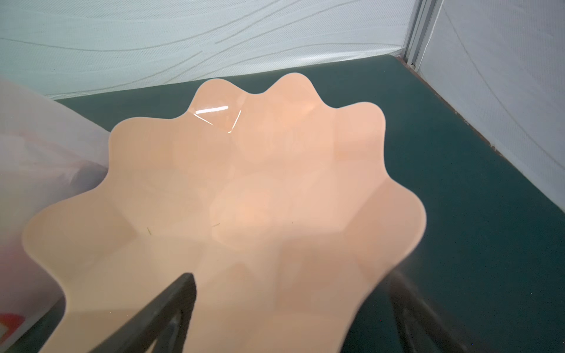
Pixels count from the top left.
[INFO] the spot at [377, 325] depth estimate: 137 mm
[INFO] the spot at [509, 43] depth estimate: 244 mm
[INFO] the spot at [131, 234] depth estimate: 159 mm
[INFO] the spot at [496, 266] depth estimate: 154 mm
